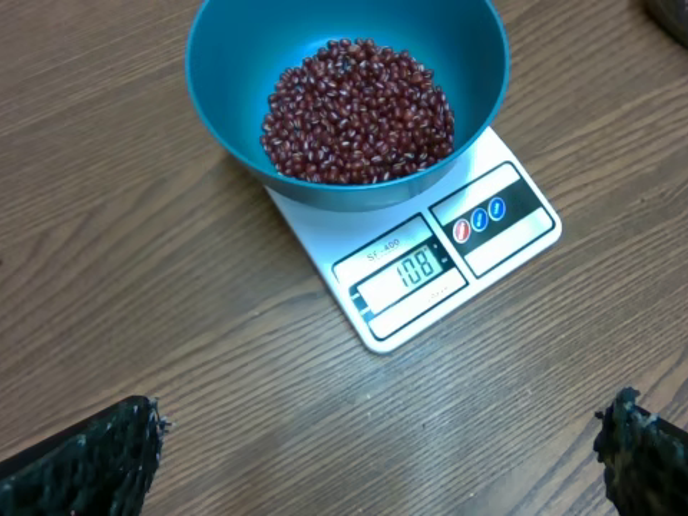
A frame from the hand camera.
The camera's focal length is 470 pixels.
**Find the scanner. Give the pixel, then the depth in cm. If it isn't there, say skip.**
skip

**tool tip to the white scale at (502, 215), distance please
Answer in cm. A rough figure will do. If it isn't there, say skip.**
23

**Find a blue bowl. Give the pixel, then the depth in cm. If it isn't there, say skip.**
(227, 72), 26 cm

